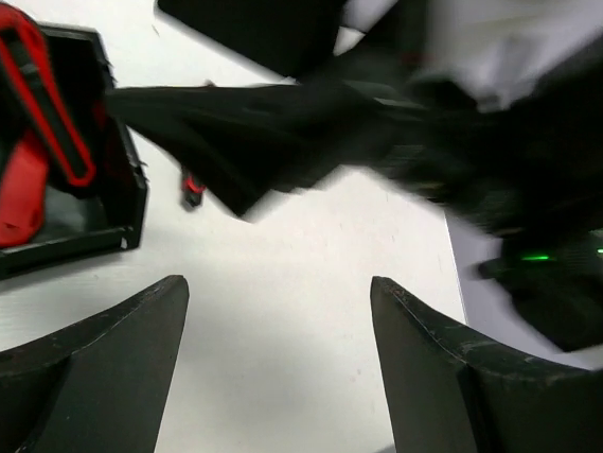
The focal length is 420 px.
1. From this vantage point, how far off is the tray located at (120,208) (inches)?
14.1 in.
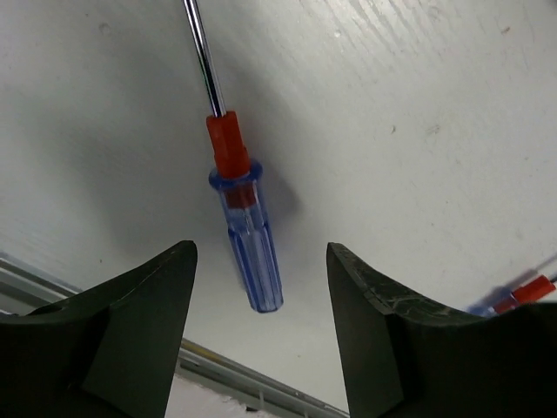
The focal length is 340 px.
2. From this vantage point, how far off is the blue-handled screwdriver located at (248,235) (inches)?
6.7 in.
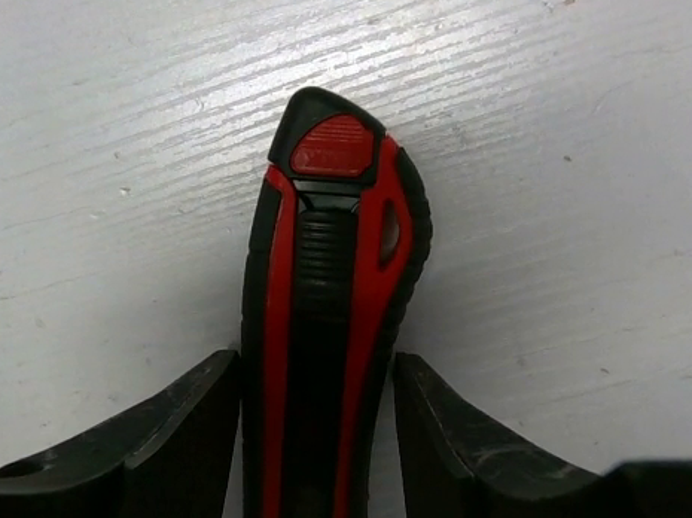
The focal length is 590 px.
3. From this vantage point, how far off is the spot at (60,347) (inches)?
5.9 in.
